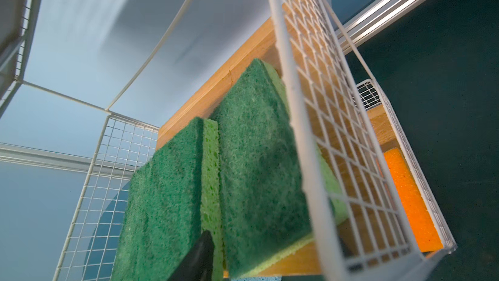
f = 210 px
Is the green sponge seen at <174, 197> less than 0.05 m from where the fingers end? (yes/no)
no

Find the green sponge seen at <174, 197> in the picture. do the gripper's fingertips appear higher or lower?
lower

